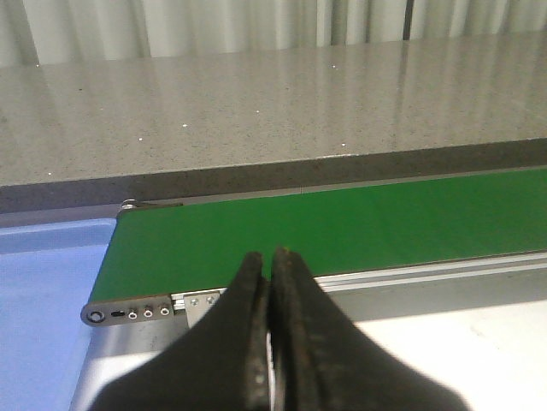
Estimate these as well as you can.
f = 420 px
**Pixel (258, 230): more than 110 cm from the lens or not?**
no

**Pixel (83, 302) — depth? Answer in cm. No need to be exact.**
The depth is 47 cm.

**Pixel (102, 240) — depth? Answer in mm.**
It's roughly 562 mm from the lens.

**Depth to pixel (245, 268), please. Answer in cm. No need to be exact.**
Depth: 11 cm.

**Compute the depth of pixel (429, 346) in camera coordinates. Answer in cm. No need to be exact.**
About 41 cm.

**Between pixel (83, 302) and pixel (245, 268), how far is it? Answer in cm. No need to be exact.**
The distance is about 43 cm.

